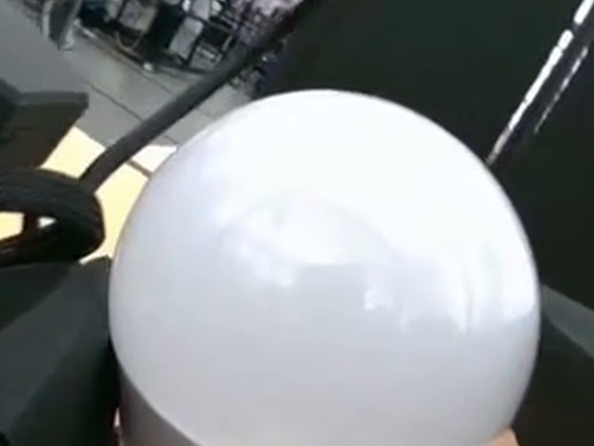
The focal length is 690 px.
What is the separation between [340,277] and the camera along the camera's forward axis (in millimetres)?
84

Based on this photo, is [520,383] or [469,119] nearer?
[520,383]

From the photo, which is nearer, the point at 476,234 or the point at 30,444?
the point at 30,444

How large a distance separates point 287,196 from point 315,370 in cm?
2.2

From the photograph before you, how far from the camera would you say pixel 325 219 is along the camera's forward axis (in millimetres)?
88

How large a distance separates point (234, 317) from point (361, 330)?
15 millimetres

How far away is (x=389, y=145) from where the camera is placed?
0.094m

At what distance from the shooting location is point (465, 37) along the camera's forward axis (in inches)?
48.97

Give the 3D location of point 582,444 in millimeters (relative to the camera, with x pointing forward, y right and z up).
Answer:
(83, 33, -26)

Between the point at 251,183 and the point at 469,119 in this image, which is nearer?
the point at 251,183

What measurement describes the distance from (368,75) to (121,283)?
127.9 cm

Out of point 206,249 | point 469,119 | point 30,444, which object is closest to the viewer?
point 30,444

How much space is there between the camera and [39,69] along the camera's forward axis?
0.169m

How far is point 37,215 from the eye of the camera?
0.170 meters

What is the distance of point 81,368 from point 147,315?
0.011 m

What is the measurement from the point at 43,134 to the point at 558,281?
3.722 ft

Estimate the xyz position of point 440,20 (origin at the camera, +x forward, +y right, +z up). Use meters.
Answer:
(1.264, 0.262, 0.375)

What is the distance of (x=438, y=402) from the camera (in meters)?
0.084

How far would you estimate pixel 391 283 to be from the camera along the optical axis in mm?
85

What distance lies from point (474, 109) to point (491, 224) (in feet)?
3.930

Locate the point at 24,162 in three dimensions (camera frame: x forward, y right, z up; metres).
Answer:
(0.174, -0.071, 0.016)

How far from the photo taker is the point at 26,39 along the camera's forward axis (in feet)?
0.577

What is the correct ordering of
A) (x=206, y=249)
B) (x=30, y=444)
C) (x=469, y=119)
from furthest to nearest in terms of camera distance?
(x=469, y=119), (x=206, y=249), (x=30, y=444)
